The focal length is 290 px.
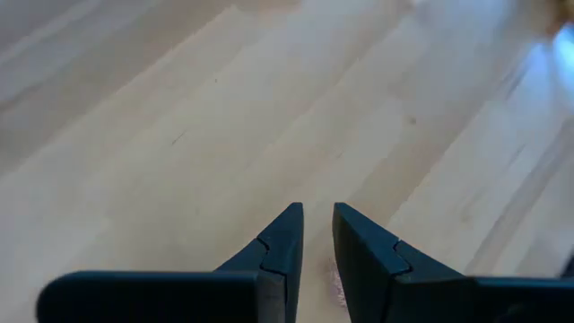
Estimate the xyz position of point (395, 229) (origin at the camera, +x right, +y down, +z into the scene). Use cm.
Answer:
(11.0, 6.7, 30.1)

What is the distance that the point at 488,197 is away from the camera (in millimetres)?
328

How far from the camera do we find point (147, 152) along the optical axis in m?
0.272

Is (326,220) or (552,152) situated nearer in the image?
(326,220)

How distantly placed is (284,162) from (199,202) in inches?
3.56

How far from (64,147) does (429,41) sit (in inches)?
16.16

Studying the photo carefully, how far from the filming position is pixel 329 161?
0.302 m

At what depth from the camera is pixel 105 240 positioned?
0.252 m

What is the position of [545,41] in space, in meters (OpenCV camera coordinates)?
(0.346, -0.166, 0.389)

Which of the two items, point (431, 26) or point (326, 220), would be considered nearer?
point (326, 220)

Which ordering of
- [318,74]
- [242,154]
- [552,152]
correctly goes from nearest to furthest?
[242,154]
[318,74]
[552,152]

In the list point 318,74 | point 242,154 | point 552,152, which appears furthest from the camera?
point 552,152

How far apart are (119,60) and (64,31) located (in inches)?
2.30

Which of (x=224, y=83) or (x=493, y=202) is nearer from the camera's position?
(x=224, y=83)

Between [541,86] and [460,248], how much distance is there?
0.809 feet

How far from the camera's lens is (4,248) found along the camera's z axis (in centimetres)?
23.8

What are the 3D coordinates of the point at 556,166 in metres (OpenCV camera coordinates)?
(0.328, 0.002, 0.354)

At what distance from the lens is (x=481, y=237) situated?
317 mm

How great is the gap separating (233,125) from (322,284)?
0.585ft

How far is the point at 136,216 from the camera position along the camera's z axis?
260 millimetres

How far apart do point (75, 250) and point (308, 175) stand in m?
0.217

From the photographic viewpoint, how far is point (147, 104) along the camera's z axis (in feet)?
0.919

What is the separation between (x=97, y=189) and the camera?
25.8 centimetres
